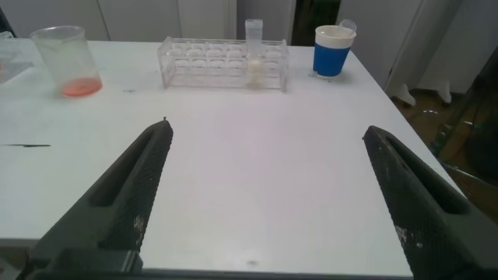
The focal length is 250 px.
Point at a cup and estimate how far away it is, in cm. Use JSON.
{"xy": [334, 36], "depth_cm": 51.5}
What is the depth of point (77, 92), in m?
0.456
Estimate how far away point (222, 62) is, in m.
0.502
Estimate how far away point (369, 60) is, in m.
1.566
